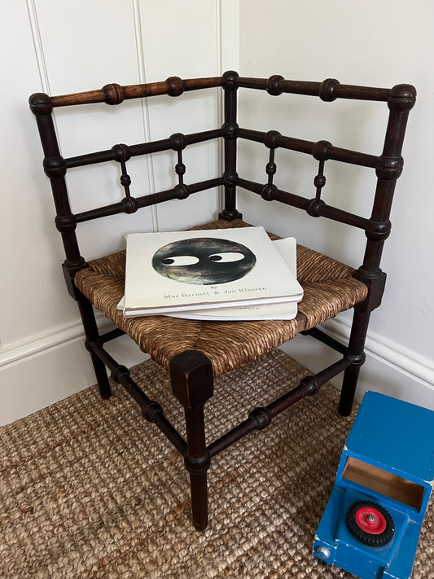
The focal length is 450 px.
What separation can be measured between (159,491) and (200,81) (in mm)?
703

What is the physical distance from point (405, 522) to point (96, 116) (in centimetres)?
79

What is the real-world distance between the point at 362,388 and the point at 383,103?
0.54 meters

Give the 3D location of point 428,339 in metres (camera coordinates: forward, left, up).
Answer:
(0.77, -0.36, -0.09)

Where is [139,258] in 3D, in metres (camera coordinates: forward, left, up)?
(0.71, 0.12, 0.05)

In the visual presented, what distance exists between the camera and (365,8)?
0.67 metres

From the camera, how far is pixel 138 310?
1.97 ft

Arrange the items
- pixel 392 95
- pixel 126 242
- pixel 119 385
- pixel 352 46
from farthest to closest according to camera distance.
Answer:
pixel 119 385 > pixel 126 242 > pixel 352 46 > pixel 392 95

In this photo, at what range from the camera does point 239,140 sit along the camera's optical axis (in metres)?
0.95

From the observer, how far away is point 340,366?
2.56 ft

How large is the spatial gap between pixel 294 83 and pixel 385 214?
0.83ft

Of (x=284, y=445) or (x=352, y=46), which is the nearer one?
(x=352, y=46)

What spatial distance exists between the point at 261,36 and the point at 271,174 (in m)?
0.26

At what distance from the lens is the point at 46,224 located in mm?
796

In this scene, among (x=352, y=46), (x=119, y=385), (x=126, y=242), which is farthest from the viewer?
(x=119, y=385)

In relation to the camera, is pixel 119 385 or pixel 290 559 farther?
pixel 119 385

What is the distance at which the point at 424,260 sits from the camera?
2.40 ft

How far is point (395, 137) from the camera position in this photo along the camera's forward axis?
598mm

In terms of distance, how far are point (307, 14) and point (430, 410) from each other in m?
0.69

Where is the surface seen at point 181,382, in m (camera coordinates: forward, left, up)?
(0.52, 0.04, -0.11)

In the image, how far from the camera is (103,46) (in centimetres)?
73

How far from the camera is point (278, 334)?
1.93 ft

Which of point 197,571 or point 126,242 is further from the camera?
point 126,242
